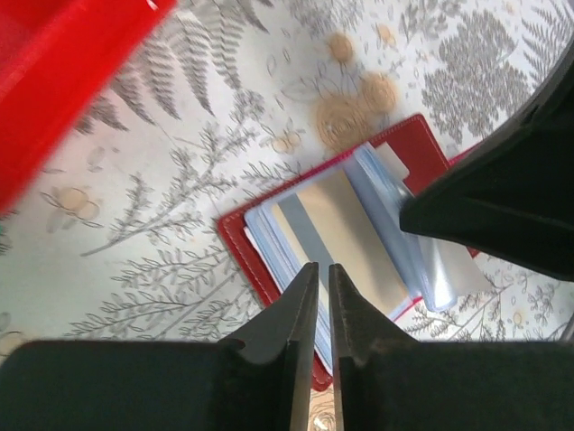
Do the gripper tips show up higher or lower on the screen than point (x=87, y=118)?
lower

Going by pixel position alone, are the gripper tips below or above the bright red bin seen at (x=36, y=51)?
below

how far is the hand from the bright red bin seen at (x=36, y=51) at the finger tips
4.9 in

